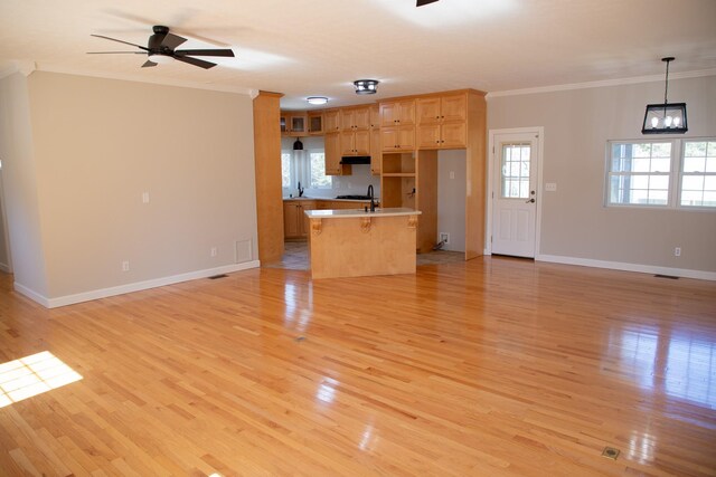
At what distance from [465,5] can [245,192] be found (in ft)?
15.3

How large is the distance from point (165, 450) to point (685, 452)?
2820 millimetres

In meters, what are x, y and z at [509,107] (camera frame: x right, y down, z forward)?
(2.38, -2.06, 7.74)

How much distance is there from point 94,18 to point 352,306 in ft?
11.6

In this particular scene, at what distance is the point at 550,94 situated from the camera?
734 centimetres

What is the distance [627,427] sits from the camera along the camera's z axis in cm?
290

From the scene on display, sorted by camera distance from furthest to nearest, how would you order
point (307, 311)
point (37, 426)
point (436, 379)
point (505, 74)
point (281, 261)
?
point (281, 261), point (505, 74), point (307, 311), point (436, 379), point (37, 426)

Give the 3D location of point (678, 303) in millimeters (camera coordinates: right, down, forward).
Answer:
(3506, 710, 5391)

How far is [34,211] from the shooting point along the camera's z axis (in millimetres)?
5457

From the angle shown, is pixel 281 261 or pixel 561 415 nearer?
pixel 561 415

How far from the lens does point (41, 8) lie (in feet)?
11.5

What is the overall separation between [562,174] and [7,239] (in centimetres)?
823

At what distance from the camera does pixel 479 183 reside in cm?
800

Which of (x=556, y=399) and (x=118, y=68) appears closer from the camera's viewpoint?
(x=556, y=399)

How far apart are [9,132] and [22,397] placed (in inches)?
145

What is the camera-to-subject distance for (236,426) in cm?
298

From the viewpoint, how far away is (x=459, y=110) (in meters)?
7.57

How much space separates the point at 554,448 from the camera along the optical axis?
2.69 meters

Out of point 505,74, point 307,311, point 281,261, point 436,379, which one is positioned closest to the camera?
point 436,379

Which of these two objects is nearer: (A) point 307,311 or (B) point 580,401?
(B) point 580,401

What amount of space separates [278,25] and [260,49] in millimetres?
892

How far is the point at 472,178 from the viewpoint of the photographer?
7.86 m

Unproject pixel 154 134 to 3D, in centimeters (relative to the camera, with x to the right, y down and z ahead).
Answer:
(-258, -132, 626)
